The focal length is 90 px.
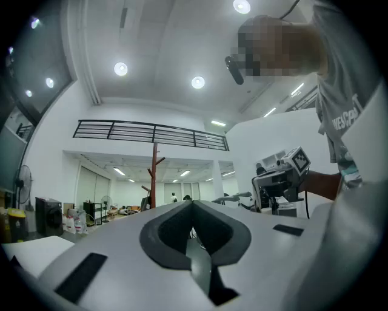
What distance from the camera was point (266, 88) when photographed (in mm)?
3206

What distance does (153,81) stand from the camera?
2701 mm

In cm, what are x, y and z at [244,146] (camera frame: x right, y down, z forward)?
(180.7, -31.8, 295.6)

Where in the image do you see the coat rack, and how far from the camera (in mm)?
[153, 177], 624 mm

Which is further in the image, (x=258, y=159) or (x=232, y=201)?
(x=258, y=159)

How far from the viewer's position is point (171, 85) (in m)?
3.014

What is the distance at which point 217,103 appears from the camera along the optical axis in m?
4.034

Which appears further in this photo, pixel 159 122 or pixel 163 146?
pixel 159 122

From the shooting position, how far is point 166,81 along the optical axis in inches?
111.35

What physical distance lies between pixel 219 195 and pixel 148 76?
4.851 m

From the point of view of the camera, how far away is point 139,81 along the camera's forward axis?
256.6 cm

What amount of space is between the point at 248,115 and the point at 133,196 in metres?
8.793

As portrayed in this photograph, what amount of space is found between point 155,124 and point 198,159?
6.554 ft

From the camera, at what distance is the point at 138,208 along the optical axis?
5.005 metres

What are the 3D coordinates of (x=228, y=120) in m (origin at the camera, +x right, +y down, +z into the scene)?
(2.043, -1.980, 4.759)

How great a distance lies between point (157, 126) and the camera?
3.065 m

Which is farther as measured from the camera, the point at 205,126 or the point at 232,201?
the point at 205,126

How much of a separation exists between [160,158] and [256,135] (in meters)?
3.047
